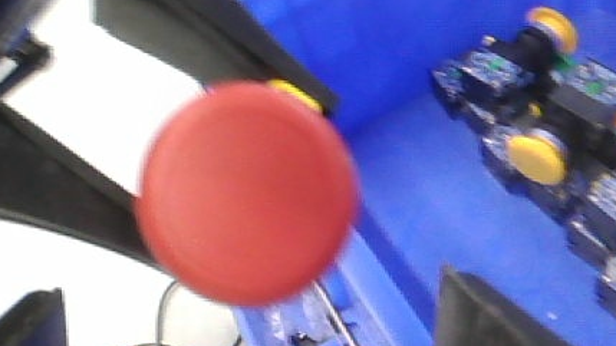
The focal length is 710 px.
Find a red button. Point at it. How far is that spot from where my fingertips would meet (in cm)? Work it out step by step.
Where the fingertips would meet: pixel (255, 334), depth ≈ 11.7 cm
Red button: pixel (246, 207), depth ≈ 12.0 cm
Ahead = object depth − fingertip depth = 12.0 − 11.7 = 0.3 cm
Right of the fingertips ≈ -0.1 cm
Down from the fingertips ≈ -2.0 cm
Straight-line distance = √(ahead² + right² + down²) = √(0.3² + (-0.1)² + (-2.0)²) = 2.0 cm
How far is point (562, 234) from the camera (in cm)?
44.6
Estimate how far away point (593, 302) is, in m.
0.412
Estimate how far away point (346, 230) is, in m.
0.121
